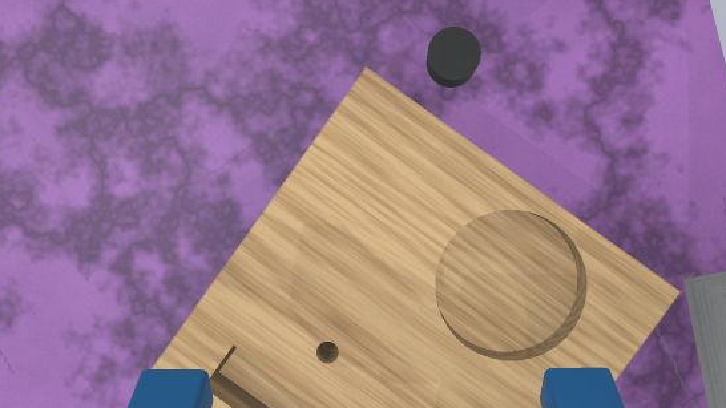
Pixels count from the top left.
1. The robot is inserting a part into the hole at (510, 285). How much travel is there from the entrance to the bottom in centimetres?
1
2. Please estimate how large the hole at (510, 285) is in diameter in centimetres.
4
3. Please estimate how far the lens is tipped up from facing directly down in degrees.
4
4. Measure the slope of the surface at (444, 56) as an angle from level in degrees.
0
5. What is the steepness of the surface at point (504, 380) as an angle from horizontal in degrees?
0
